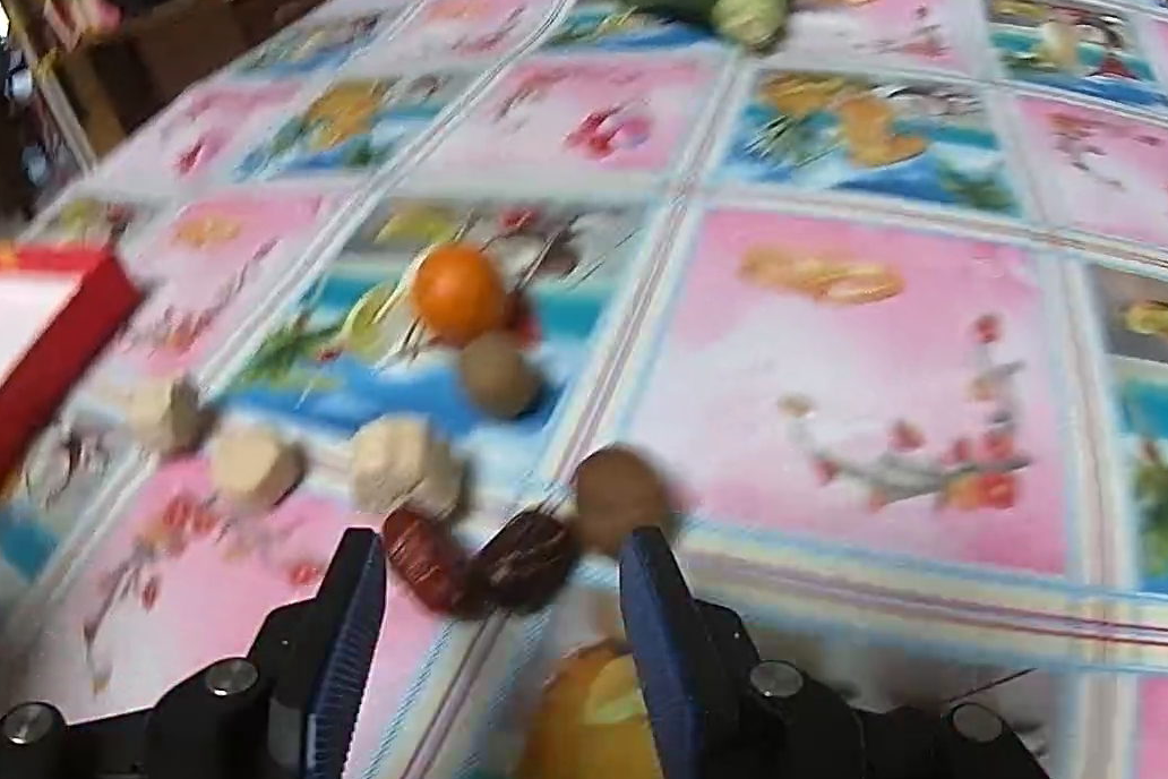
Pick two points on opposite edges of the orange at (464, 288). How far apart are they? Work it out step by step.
Physical span ≈ 2.7 cm
Opposite edges: (416, 310), (498, 274)
Span in pixels = √((498 − 416)² + (310 − 274)²) = 90 px
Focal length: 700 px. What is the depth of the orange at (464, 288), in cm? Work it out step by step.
Distance from the camera = focal length × physical span / span in pixels = 700 × 2.7 / 90 = 21.0 cm
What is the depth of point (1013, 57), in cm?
29.4
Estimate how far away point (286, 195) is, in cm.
33.9
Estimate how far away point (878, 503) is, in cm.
14.8
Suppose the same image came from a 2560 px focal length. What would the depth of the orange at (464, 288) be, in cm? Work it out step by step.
Distance from the camera = focal length × physical span / span in pixels = 2560 × 2.7 / 90 = 76.8 cm
